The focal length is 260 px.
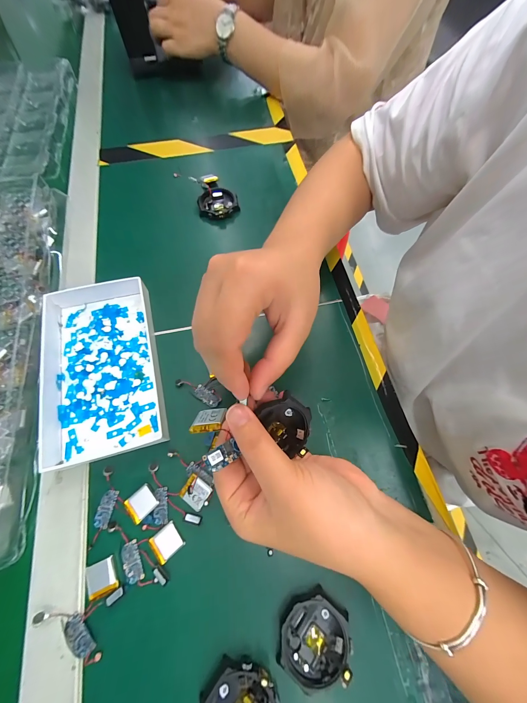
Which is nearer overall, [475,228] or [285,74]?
[475,228]

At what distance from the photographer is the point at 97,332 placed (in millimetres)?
277

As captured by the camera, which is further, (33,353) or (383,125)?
(33,353)

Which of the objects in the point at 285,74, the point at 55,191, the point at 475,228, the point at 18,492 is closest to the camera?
the point at 475,228

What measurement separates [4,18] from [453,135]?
239.1 cm

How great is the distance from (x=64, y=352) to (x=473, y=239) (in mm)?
376

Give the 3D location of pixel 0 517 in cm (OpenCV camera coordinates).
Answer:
(-21.6, 13.7, 21.2)

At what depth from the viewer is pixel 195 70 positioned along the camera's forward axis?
0.455m

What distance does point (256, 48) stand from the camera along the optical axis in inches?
16.28

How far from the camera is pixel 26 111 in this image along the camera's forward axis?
0.441m

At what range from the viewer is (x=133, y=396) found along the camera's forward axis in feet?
0.837

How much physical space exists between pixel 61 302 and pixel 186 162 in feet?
0.923

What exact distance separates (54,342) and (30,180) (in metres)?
0.239

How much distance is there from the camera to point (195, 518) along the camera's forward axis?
0.219 m

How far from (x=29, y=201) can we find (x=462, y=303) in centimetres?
50.3

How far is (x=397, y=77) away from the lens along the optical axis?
0.468 m

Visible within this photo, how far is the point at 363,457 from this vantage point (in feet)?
0.785

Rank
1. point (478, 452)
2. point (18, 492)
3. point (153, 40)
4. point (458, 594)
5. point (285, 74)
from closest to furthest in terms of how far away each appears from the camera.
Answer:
point (458, 594), point (478, 452), point (18, 492), point (285, 74), point (153, 40)

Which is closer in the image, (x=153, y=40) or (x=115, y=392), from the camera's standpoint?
(x=115, y=392)

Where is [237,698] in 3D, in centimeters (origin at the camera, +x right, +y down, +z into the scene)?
(-1.8, 24.2, 17.9)

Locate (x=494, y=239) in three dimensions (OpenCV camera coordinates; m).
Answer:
(0.158, -0.077, 0.176)

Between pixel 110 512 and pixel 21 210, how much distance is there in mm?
384

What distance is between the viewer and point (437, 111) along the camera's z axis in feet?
0.616
